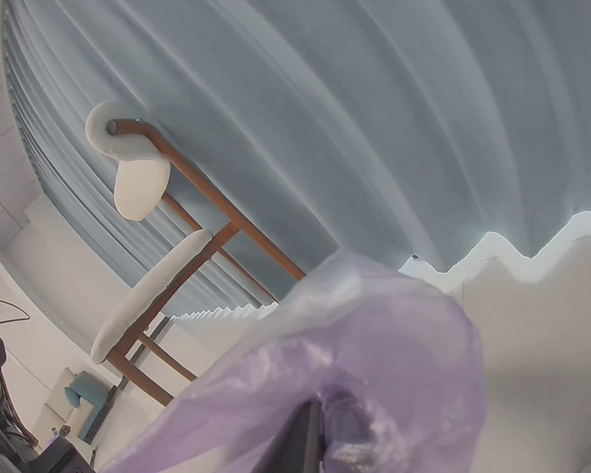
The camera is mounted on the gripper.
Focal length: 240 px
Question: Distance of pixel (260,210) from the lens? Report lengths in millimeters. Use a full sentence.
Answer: The camera is separated from pixel (260,210) by 640 mm.

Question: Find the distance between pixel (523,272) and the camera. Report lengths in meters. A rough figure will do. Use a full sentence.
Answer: In camera coordinates, pixel (523,272) has a depth of 0.31 m.

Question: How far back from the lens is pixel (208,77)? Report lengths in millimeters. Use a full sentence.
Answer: From the lens, pixel (208,77) is about 439 mm away.

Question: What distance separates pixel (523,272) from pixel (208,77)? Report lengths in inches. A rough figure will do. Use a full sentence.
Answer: Pixel (523,272) and pixel (208,77) are 28 in apart.

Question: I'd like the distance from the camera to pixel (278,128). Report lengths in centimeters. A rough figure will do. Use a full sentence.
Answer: Pixel (278,128) is at a depth of 47 cm.

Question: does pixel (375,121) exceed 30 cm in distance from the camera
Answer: Yes.

